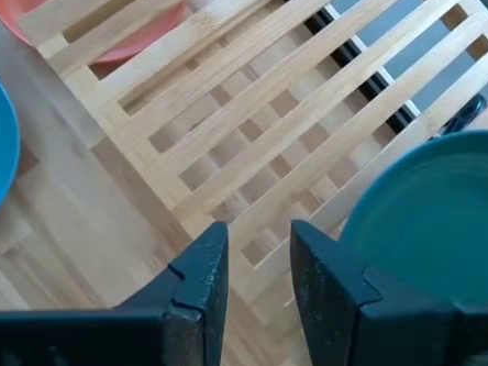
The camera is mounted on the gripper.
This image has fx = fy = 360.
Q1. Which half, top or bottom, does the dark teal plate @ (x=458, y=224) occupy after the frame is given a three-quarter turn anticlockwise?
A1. bottom

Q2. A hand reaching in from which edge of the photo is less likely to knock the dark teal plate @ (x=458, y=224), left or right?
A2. left

